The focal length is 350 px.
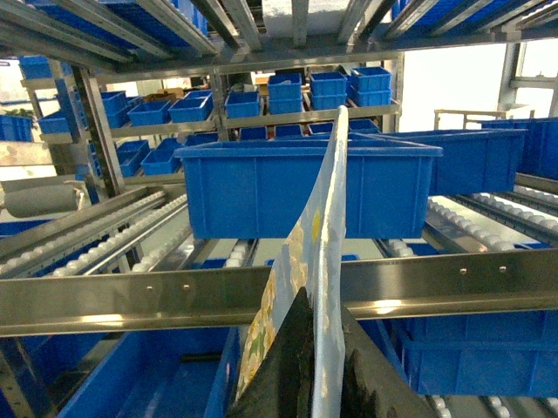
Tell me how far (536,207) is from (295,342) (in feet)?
3.62

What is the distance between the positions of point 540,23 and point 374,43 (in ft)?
1.81

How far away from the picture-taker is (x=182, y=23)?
0.92m

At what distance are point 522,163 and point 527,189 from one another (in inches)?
4.34

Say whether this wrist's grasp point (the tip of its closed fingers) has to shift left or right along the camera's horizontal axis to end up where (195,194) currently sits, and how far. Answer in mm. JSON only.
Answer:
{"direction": "left", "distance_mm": 175}

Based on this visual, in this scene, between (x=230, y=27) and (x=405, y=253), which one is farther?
(x=230, y=27)

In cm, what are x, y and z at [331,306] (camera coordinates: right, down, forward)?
(1.1, 2.1, 8.2)

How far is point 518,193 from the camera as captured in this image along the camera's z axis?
100.4 centimetres

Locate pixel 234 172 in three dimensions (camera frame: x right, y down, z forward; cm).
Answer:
(-9.1, -7.9, 63.8)

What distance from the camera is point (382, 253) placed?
65.9cm

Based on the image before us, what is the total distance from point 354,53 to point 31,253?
110.1cm

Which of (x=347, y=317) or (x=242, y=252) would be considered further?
(x=242, y=252)

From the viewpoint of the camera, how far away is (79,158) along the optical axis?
119.6 cm

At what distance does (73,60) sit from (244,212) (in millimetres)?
782

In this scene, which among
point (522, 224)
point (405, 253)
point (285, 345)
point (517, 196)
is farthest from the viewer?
point (517, 196)

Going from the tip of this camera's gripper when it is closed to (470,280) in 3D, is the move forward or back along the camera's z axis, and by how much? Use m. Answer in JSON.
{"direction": "forward", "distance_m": 0.428}

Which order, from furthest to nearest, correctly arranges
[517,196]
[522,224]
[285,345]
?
[517,196] → [522,224] → [285,345]

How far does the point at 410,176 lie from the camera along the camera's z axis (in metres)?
0.63

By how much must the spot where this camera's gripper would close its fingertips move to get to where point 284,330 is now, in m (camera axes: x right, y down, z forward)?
(-0.009, 0.002, -0.025)

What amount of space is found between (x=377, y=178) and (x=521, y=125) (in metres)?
0.80

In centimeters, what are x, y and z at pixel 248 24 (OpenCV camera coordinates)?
(-10.2, -52.9, 96.1)

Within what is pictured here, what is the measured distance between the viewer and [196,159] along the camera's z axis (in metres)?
0.63

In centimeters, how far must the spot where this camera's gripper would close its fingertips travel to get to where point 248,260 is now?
57.9

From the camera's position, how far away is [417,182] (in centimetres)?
63.0

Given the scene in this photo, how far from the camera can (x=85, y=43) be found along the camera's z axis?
3.104 ft

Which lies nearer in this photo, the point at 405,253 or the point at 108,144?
the point at 405,253

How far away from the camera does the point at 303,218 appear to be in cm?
11.9
